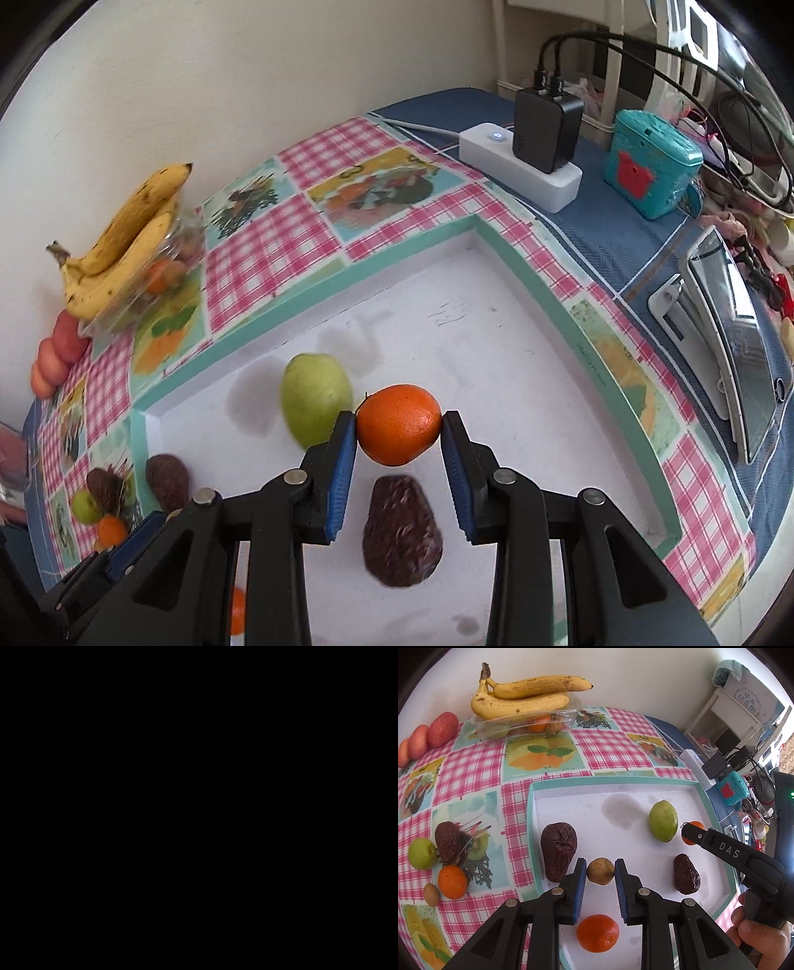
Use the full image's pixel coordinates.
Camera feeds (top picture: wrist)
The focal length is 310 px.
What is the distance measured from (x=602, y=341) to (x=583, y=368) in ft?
0.13

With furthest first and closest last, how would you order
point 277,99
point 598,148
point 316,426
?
point 277,99 > point 598,148 > point 316,426

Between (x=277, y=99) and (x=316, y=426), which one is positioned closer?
(x=316, y=426)

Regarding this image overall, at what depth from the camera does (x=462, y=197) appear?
0.705 feet

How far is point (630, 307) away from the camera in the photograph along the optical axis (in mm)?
164

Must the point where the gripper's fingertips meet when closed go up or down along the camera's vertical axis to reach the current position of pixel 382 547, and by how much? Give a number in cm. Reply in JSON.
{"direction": "down", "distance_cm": 5.1}

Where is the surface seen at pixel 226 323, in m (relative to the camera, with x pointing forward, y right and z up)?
(0.209, -0.130, 0.014)

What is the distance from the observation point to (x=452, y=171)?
0.774 feet

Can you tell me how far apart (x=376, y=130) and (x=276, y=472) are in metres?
0.37

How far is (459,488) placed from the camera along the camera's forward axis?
0.08 m

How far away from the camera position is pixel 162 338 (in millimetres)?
224

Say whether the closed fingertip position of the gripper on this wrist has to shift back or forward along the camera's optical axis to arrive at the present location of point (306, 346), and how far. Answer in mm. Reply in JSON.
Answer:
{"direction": "forward", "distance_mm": 61}

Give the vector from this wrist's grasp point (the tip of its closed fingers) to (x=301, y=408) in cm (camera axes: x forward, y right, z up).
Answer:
(0.7, -4.5, 0.5)

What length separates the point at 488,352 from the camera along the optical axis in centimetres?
16.7

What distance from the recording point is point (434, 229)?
6.86 inches

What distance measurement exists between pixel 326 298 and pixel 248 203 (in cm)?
21.3

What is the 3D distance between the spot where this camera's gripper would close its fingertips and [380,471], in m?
0.04

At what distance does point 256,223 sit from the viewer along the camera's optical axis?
10.61 inches

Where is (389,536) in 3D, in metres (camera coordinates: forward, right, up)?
(0.111, -0.003, -0.083)

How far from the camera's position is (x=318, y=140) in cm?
31.8

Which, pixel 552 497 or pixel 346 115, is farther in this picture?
pixel 346 115

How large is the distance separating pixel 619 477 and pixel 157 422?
32.4 cm

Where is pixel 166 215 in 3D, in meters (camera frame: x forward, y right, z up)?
(0.222, -0.230, 0.126)

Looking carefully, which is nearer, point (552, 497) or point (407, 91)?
point (552, 497)

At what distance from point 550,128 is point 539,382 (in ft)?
0.58

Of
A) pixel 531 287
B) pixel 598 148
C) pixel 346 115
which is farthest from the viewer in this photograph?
pixel 346 115

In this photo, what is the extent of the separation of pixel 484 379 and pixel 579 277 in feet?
0.34
